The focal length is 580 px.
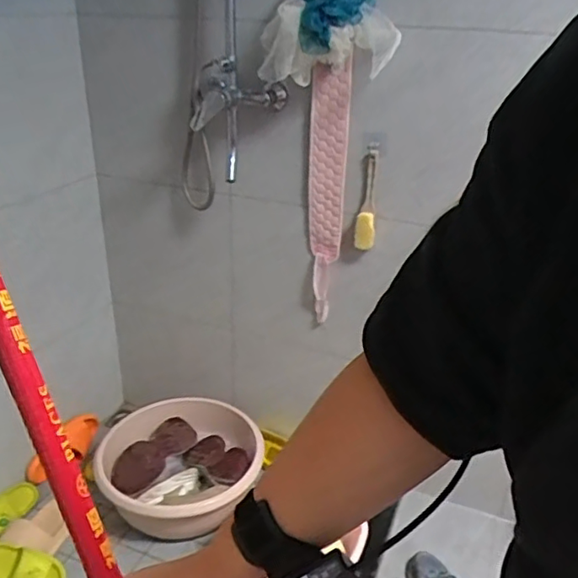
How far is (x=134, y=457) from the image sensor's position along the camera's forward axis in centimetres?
140.0

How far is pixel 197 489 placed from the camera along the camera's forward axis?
138.8 centimetres

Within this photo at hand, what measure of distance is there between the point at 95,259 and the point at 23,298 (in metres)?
0.185

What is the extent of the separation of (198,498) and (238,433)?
248mm

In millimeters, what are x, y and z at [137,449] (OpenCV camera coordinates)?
(-378, 402, 1434)

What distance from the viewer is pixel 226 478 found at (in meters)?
1.316

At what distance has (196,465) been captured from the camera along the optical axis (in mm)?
1429

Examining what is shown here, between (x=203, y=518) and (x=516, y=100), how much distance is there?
1.191 meters

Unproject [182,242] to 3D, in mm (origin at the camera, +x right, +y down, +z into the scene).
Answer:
(-276, -121, 1492)

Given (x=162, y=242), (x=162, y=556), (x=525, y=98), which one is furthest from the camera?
(x=162, y=242)

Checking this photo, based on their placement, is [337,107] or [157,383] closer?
[337,107]

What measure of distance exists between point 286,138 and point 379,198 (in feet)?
0.731

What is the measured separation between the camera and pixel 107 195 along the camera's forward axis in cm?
125.9

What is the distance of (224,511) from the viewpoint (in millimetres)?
1266

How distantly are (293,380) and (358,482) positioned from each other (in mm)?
978

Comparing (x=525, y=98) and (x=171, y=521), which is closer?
(x=525, y=98)

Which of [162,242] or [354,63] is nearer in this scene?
[354,63]

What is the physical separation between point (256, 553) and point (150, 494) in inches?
39.55

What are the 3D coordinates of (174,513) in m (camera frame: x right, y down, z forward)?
(-0.248, 0.487, 1.241)

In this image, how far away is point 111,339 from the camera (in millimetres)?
1609

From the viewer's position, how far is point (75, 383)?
157.9cm

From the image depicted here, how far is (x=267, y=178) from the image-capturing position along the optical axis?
3.938 ft

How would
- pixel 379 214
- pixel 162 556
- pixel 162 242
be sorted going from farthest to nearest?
pixel 162 242 > pixel 162 556 > pixel 379 214
